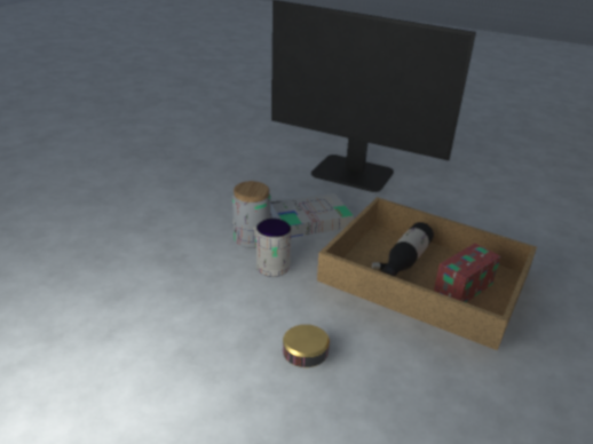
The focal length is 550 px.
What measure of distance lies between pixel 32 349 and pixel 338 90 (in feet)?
3.27

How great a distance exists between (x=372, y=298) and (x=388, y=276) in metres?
0.07

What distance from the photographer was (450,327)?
3.466 ft

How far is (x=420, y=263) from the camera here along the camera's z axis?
4.121 feet

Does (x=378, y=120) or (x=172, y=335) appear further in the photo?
(x=378, y=120)

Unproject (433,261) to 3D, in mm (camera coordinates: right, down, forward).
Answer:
(322, 92, 1266)

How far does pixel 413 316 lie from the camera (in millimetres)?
1093

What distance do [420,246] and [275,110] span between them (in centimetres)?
68.2

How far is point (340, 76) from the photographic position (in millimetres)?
1522

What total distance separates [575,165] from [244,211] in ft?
3.92

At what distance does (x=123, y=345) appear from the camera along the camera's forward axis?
101.0 centimetres

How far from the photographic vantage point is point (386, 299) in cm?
111.1

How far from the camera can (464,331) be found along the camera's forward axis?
3.421 feet

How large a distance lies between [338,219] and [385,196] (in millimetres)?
241

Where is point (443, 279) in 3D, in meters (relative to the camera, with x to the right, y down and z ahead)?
(0.309, 0.121, 1.130)

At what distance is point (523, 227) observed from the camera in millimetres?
1424

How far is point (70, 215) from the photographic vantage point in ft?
4.54

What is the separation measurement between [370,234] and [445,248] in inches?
7.43

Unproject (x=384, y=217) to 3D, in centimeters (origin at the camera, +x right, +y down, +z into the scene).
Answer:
(22.3, -1.0, 137.9)
